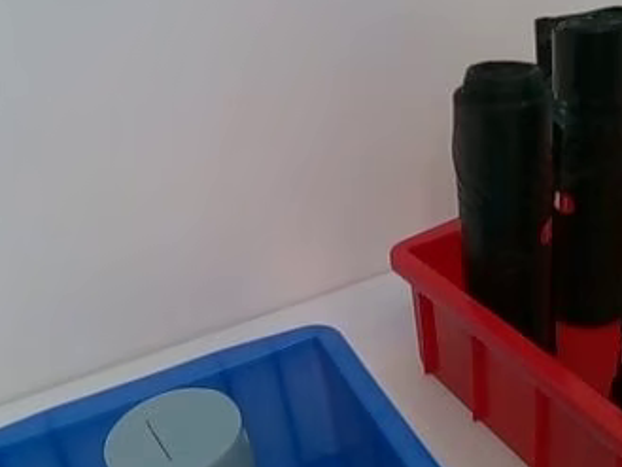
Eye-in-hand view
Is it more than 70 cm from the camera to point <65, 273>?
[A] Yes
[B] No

B

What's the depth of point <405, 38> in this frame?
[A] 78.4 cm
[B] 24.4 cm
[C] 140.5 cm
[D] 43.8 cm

D

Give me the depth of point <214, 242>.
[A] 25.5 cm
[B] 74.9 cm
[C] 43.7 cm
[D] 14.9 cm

C

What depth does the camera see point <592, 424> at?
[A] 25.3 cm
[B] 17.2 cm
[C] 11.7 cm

A

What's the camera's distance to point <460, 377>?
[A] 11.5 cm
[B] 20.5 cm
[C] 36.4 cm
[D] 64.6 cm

C

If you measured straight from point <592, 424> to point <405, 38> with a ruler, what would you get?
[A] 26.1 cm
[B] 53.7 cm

A

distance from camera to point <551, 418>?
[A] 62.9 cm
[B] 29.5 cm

B

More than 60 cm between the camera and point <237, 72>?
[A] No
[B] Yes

A

